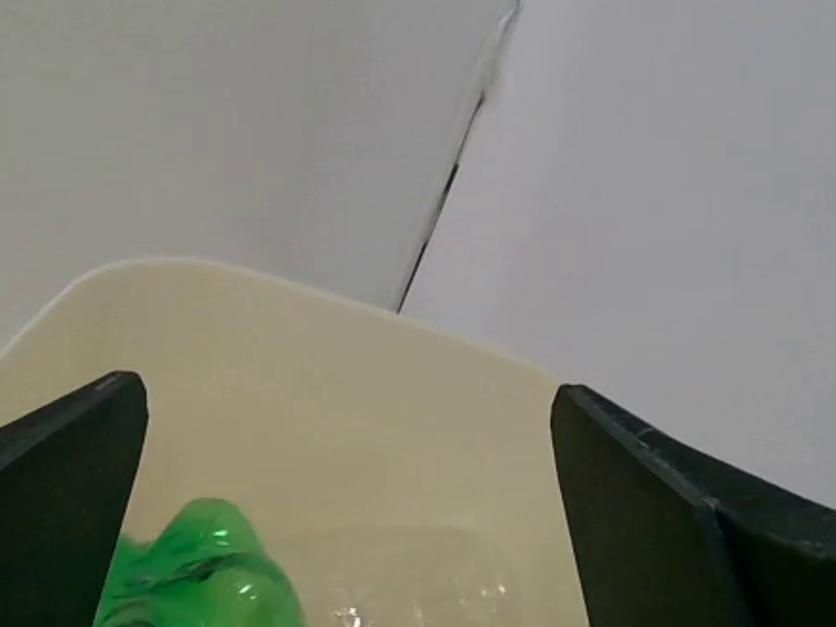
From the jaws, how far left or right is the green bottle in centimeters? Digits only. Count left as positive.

+2.2

